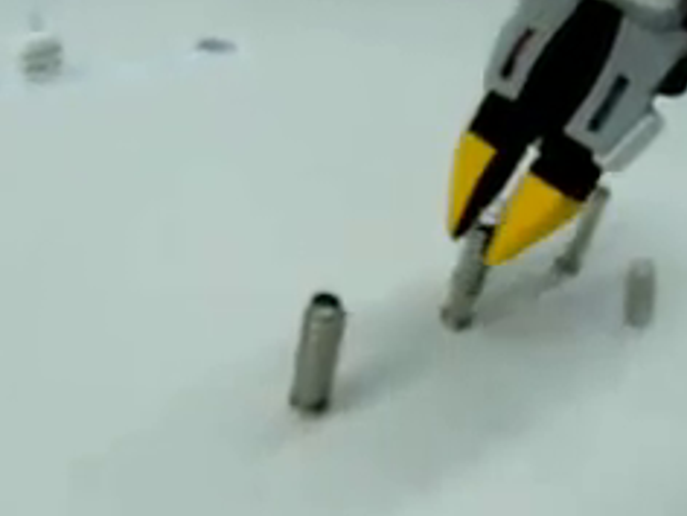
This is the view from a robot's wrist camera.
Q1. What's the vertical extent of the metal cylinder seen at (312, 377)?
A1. It's 0.058 m tall.

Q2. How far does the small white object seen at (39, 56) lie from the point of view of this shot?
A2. 0.398 m.

